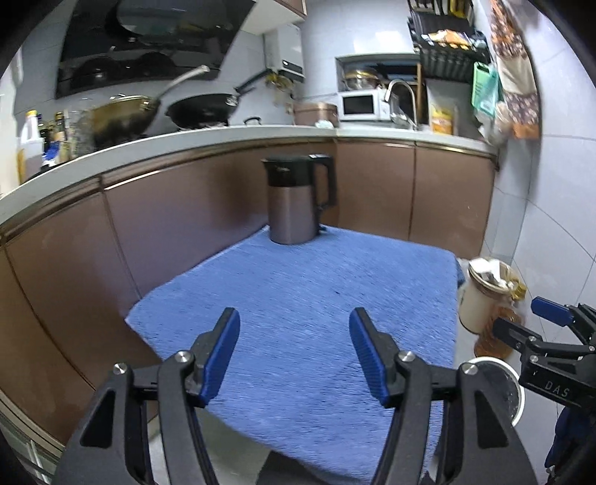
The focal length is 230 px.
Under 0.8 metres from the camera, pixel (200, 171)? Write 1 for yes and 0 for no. 1
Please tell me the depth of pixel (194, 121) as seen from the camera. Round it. Around 0.73 metres
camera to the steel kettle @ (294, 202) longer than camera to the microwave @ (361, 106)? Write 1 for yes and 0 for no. 0
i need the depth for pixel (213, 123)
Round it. Around 0.78 metres
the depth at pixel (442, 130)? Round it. Around 1.14 metres
